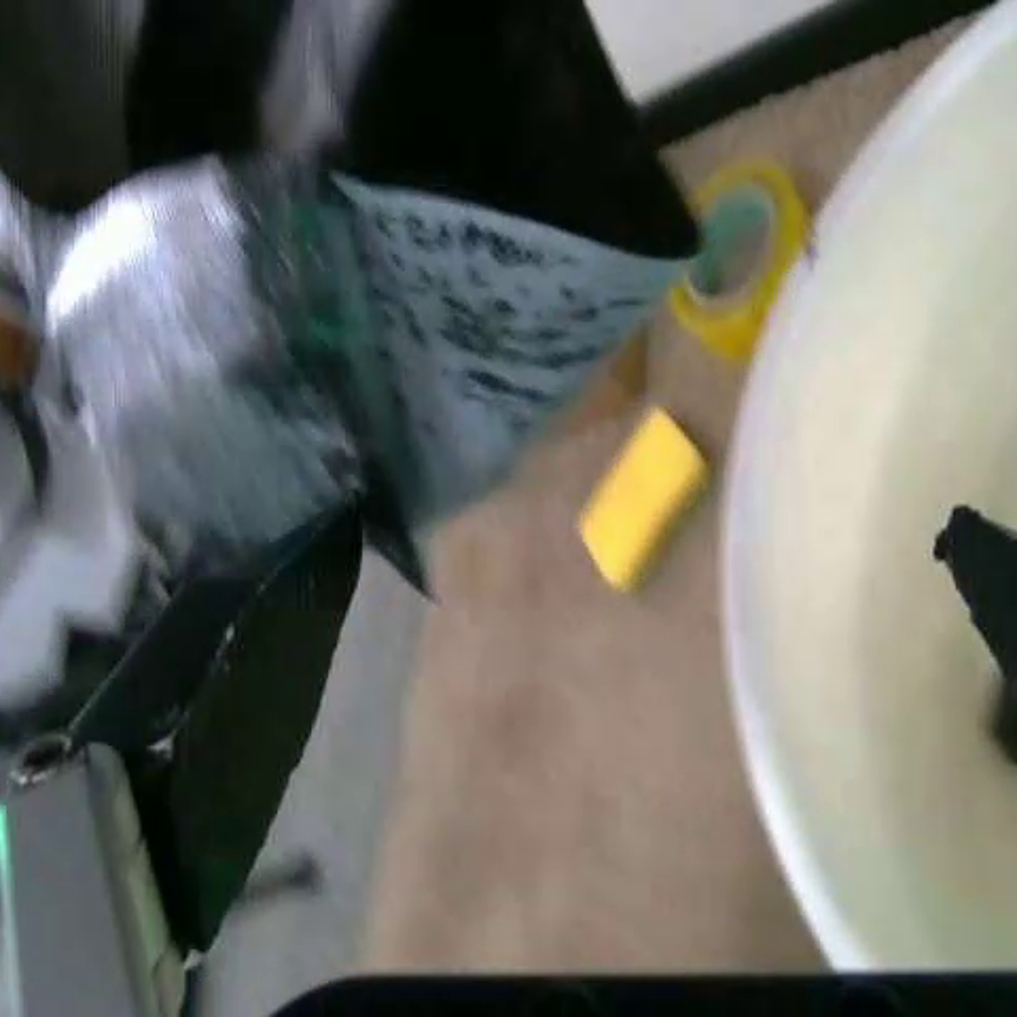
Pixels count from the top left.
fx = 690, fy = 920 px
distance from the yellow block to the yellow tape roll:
7.0 inches
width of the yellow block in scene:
2.8 inches
